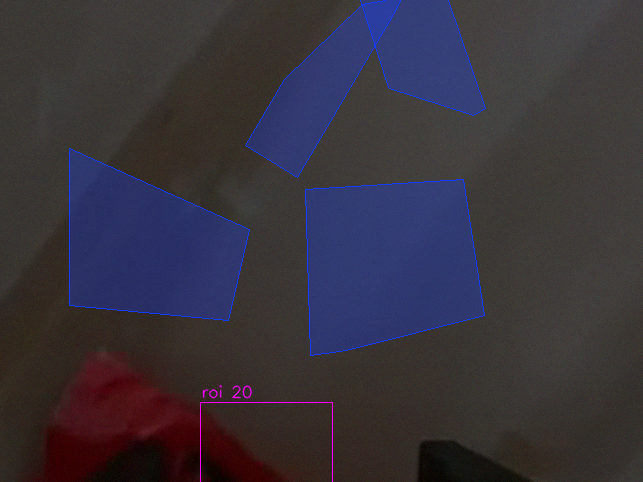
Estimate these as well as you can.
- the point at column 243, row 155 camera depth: 11.5cm
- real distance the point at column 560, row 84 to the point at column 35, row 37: 7.7cm
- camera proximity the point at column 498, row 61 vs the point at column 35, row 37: the point at column 35, row 37
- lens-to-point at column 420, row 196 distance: 13.0cm
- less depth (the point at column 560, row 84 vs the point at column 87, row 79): the point at column 87, row 79
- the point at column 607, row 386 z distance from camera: 16.4cm
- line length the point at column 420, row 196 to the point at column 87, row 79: 5.3cm
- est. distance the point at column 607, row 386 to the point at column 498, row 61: 7.1cm
